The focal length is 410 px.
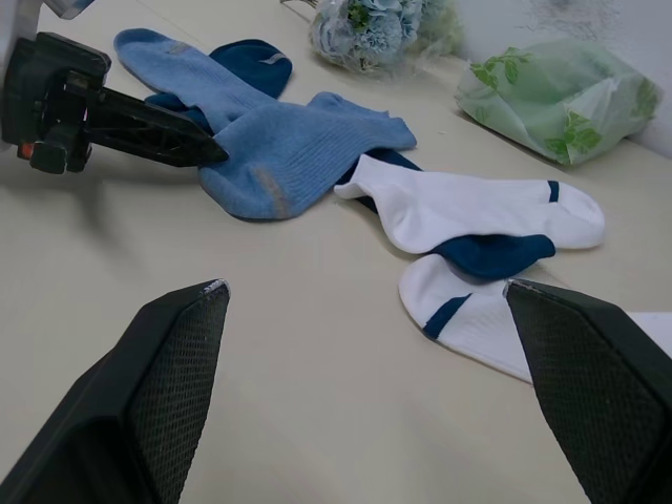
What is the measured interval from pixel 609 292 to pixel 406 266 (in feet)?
0.474

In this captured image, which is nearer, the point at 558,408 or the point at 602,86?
the point at 558,408

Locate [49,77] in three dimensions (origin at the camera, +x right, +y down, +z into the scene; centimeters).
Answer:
(-13.4, -8.1, 19.3)

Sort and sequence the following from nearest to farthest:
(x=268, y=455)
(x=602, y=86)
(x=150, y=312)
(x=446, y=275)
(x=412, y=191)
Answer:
(x=150, y=312)
(x=268, y=455)
(x=446, y=275)
(x=412, y=191)
(x=602, y=86)

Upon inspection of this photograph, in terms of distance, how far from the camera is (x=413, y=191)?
29.1 centimetres

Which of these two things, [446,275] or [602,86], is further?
[602,86]

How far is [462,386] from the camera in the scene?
7.44 inches

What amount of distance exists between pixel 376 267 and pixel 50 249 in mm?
164

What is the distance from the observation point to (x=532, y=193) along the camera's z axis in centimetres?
33.9

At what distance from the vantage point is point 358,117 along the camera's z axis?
357 mm

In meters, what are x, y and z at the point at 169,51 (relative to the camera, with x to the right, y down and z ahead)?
(-0.154, -0.184, 0.383)

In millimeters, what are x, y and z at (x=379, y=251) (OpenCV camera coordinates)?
(27, 2, 250)

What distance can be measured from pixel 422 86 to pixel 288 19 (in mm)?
231

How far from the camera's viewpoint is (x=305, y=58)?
1.551 ft

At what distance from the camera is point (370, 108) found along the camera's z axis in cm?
39.6

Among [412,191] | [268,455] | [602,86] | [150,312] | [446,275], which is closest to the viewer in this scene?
[150,312]

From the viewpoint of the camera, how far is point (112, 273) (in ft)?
0.621

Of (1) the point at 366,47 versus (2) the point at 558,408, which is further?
(1) the point at 366,47

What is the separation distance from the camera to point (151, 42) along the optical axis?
0.393 m

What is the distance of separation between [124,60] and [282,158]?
7.36 inches

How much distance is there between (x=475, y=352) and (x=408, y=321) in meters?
0.036

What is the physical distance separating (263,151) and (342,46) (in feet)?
0.726

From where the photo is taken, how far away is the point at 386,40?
44.3cm
